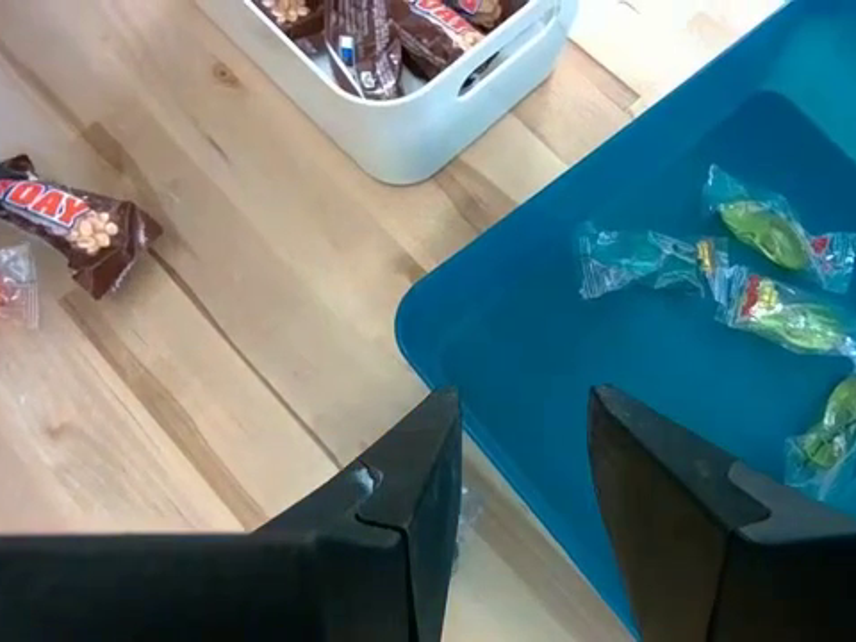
- For the gripper to distance itself from the white bin at pixel <405, 134>, does it need to move left or right?
A: left B: right
- B
- How must the blue bin at pixel <840, 109> translate in the camera frame (left/right, up/down, forward/back) to arrive where the white bin at pixel <405, 134> is?
A: 8in right / 1in down / 2in back B: 8in left / 1in down / 2in back C: 8in left / 1in up / 2in back D: 8in right / 1in up / 2in back
- B
